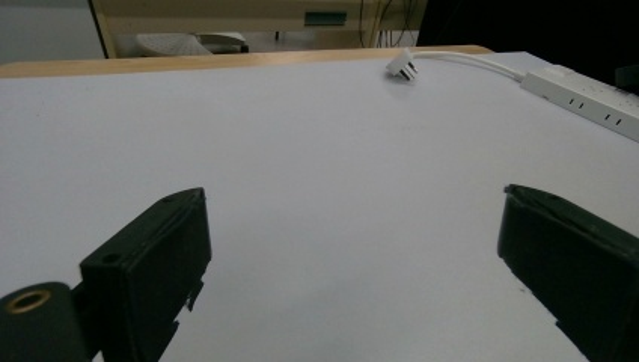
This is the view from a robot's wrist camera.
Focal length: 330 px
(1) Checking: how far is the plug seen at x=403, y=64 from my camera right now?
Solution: From the viewpoint of this photo, the plug seen at x=403, y=64 is 42.3 cm away.
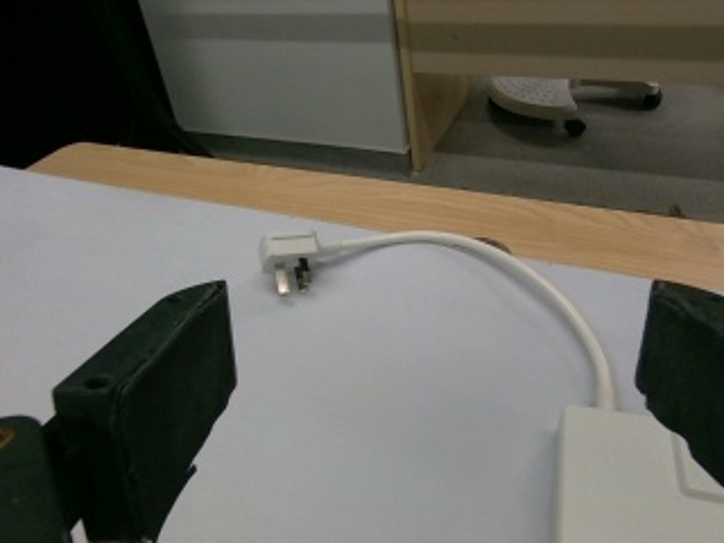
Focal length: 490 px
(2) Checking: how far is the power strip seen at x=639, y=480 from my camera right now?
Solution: From the viewpoint of this photo, the power strip seen at x=639, y=480 is 18.1 cm away.
